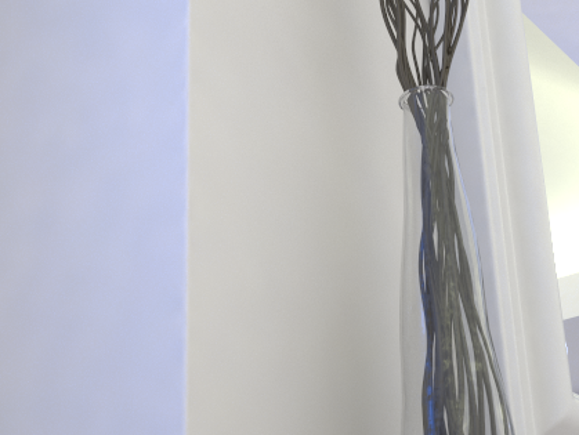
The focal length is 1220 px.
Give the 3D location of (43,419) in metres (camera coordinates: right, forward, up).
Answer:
(-0.11, 0.58, -0.09)

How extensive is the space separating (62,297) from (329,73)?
21 cm

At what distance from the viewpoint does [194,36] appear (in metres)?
0.61

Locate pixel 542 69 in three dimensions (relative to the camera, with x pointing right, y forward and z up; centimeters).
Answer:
(20, 97, 12)

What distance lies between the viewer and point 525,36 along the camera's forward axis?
96cm

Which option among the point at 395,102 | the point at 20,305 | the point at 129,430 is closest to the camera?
the point at 129,430

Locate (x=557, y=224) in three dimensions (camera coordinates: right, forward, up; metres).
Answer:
(0.20, 0.90, -0.01)

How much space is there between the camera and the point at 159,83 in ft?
2.00

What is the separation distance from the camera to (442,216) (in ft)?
2.03

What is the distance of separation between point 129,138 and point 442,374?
19 cm

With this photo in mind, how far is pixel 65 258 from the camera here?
0.61 meters

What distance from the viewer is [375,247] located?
2.28 feet

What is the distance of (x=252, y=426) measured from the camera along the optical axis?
1.84 ft

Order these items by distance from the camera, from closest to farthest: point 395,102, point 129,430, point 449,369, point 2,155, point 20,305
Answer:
1. point 129,430
2. point 449,369
3. point 20,305
4. point 2,155
5. point 395,102

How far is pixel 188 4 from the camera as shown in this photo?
2.01ft

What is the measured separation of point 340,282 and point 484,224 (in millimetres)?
147

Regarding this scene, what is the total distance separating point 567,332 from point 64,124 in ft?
1.32

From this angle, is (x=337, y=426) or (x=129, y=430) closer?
(x=129, y=430)

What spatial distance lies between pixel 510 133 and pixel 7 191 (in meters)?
0.35

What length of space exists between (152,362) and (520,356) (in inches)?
11.2

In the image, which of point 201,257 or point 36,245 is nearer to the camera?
point 201,257

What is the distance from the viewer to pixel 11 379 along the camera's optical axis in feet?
1.98

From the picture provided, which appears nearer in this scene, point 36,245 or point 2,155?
point 36,245
